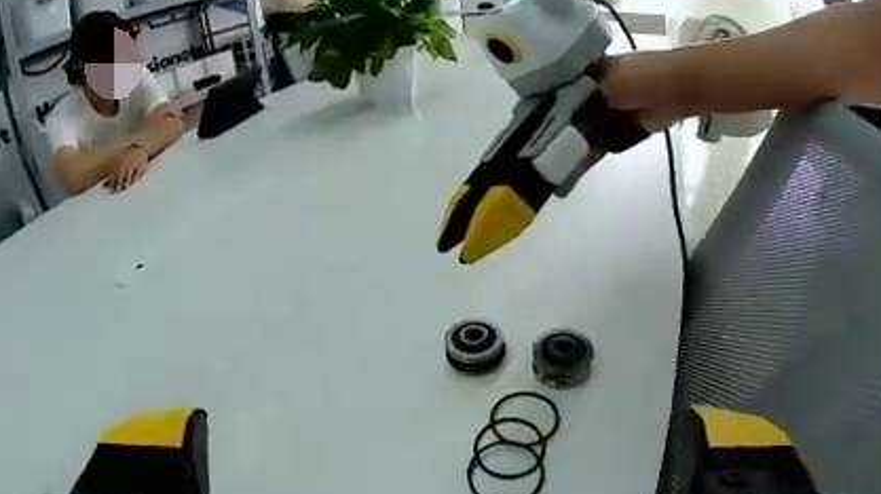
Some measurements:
Query: Would a ruler show the wheel at x=474, y=347 as wider than 0.06 m?
Result: no
Query: So how far away from us is the wheel at x=474, y=347 in this picture in m? A rough figure will do.
Result: about 0.30 m
